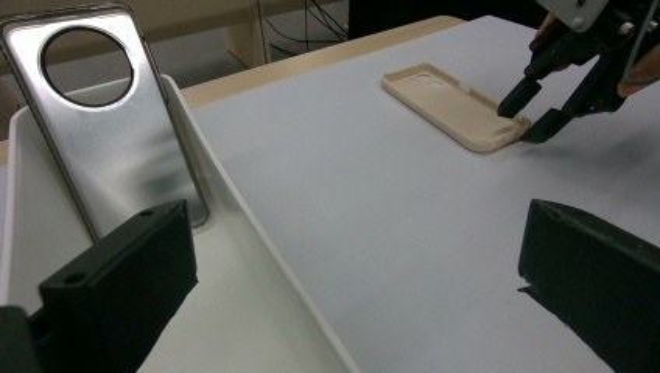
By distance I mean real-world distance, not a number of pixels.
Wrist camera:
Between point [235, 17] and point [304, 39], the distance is 25.5 inches.
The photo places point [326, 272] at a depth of 9.2 inches.
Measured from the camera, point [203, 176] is 10.4 inches away.
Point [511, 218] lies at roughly 10.6 inches from the camera.
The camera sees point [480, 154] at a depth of 12.9 inches.
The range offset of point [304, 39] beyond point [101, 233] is 75.9 inches.
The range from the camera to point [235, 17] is 63.1 inches.
